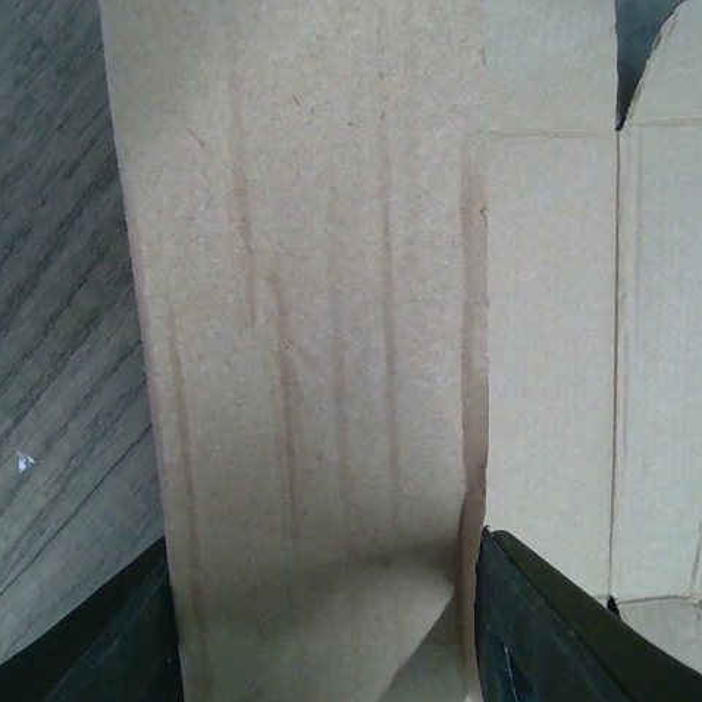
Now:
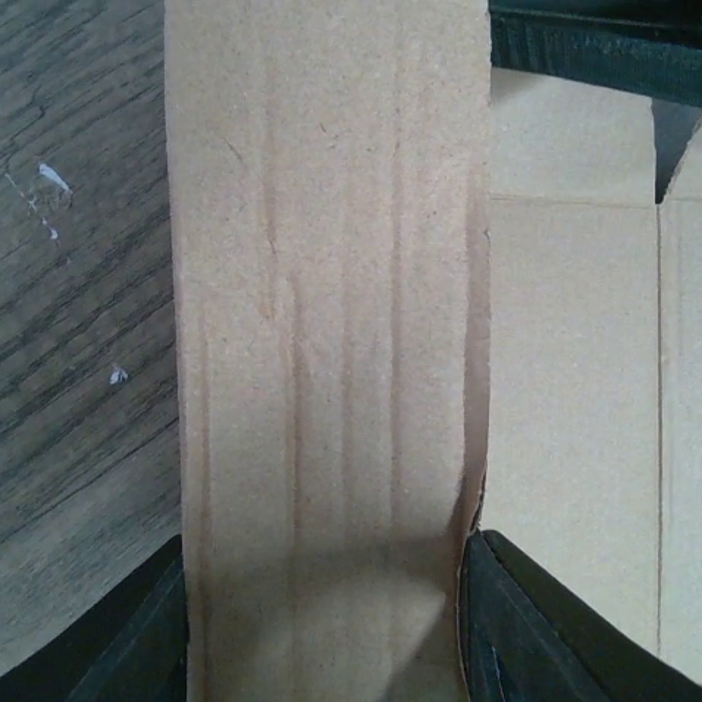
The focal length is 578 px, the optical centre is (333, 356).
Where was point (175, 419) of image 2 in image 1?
[96, 485]
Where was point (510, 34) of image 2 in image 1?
moved
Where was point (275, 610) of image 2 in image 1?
moved
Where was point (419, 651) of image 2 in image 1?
moved
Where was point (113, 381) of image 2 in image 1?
[22, 468]
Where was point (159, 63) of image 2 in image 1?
out of view
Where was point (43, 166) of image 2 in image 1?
out of view
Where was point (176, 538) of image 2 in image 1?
on the gripper
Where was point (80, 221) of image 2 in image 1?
out of view
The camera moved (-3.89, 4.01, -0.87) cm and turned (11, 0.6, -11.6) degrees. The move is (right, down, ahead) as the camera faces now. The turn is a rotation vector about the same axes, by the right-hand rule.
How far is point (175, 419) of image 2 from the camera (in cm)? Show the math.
In image 1: (96, 485)
Lens distortion: small
Corrected for the turn = (96, 485) rotated by (-11, -0.6, 11.6) degrees = (41, 553)
Parallax in x = 41 - 175 = -134 px
Pixels from centre = 41 - 333 = -292 px
Depth = (focal length * move right - pixels from centre * move ahead) / parallax = (578 * (-3.89) - (-292) * (-0.87)) / (-134) = (-2248.42 - 254.04) / (-134) = -2502.46 / (-134) = 18.7 cm
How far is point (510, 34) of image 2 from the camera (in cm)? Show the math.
In image 1: it moved, so can't triangulate
Depth ≈ 11.3 cm
